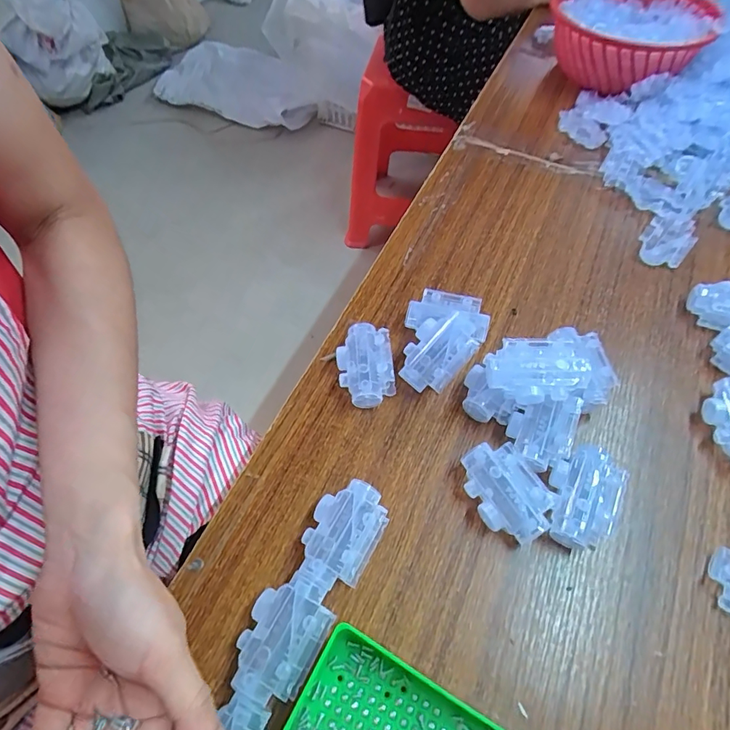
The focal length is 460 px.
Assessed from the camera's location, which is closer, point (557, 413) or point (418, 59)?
point (557, 413)

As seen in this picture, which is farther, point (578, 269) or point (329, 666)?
point (578, 269)

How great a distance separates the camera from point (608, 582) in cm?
30.4

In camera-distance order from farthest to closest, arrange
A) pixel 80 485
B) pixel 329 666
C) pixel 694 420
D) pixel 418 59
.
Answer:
1. pixel 418 59
2. pixel 694 420
3. pixel 329 666
4. pixel 80 485

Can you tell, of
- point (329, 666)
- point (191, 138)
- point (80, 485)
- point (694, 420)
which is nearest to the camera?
point (80, 485)

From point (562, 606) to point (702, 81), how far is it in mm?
568

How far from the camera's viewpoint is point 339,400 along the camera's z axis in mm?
381

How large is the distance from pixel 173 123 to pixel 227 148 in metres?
0.214

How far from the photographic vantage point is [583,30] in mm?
500

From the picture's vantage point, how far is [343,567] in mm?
292

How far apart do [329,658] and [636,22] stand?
61.8 cm

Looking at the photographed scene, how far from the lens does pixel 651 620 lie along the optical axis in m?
0.292

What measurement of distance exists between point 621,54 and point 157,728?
76.5cm

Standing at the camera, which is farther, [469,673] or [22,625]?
[22,625]

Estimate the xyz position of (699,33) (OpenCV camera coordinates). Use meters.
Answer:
(0.377, -0.374, 0.517)

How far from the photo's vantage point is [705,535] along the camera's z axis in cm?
31.7

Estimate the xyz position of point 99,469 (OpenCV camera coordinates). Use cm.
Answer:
(-14.8, 5.8, 25.4)

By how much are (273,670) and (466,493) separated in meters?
0.164

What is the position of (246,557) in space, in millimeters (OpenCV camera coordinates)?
(-83, 134, 319)

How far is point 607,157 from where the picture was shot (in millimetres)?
504

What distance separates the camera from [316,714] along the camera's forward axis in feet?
0.861

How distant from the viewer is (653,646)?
0.285 metres

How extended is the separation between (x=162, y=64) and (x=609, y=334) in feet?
6.433
